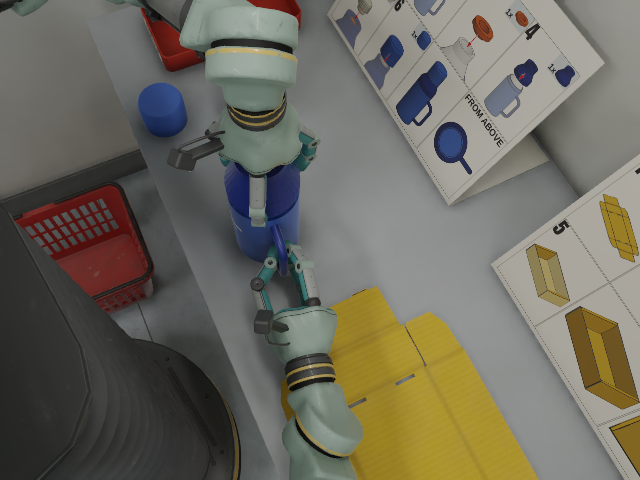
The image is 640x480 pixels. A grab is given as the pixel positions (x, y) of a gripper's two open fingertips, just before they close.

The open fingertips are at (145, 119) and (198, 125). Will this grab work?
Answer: No

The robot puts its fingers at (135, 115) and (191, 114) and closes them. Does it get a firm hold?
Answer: Yes

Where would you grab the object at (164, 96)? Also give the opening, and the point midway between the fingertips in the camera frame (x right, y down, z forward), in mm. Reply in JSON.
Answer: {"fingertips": [[135, 120], [190, 104]], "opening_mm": 90, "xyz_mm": [-250, -203, 973]}

